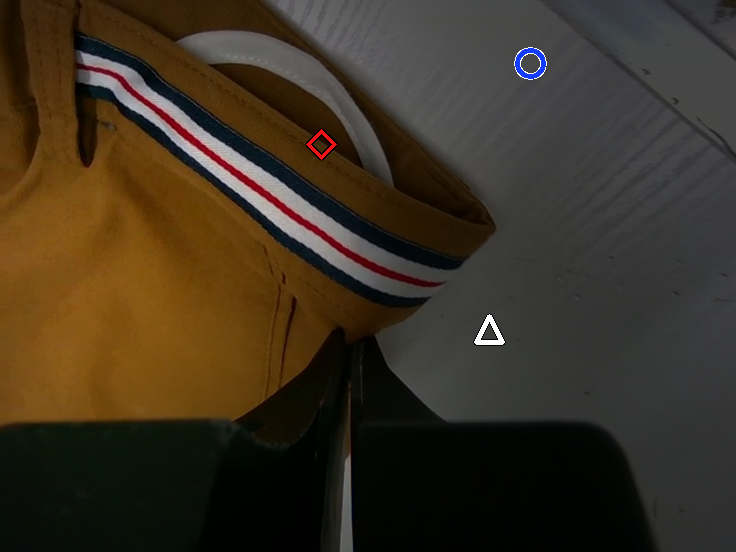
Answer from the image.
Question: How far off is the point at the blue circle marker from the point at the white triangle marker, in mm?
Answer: 82 millimetres

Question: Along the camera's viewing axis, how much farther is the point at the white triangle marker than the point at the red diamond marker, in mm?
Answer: 28 millimetres

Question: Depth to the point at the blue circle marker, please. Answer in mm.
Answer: 113 millimetres

